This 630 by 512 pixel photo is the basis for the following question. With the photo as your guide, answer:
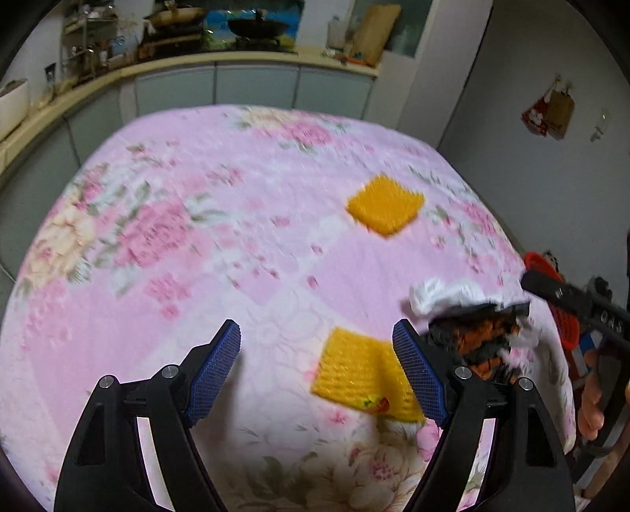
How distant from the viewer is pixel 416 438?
11.7 centimetres

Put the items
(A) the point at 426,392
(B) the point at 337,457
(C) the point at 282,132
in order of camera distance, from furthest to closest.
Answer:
(C) the point at 282,132
(B) the point at 337,457
(A) the point at 426,392

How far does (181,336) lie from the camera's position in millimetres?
134

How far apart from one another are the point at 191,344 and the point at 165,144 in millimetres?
276

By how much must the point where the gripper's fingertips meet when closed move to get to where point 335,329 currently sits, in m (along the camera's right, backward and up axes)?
(0.013, -0.017, -0.008)

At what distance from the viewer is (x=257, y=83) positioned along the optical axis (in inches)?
32.31

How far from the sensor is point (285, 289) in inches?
6.84

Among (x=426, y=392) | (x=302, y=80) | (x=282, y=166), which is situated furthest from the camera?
(x=302, y=80)

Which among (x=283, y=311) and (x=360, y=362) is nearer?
(x=360, y=362)

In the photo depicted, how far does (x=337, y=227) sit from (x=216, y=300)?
127mm

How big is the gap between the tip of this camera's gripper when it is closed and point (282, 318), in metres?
0.036

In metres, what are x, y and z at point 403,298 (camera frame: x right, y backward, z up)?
(0.074, -0.190, -0.031)

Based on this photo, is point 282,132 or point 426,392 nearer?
point 426,392

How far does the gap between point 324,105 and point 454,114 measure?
1745 mm

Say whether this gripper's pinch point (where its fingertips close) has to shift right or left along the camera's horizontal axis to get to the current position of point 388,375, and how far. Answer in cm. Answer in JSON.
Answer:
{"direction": "right", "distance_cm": 4.5}

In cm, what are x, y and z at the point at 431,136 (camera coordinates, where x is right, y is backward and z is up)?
(57.9, -98.7, 62.0)

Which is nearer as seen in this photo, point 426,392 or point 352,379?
point 426,392

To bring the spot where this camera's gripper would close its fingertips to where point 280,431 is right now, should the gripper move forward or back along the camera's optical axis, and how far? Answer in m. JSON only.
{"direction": "back", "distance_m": 0.018}

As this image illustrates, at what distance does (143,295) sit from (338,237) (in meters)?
0.169

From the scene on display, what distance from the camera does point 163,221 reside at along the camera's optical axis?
0.187 metres

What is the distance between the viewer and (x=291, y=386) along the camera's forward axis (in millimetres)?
131

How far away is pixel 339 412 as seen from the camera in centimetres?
12.5

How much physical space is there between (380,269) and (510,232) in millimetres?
2186

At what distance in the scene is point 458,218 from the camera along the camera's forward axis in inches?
11.04

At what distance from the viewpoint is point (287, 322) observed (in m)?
0.158

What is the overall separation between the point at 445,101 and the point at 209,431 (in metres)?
1.293

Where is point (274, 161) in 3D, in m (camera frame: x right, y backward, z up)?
(-0.049, -0.276, 0.122)
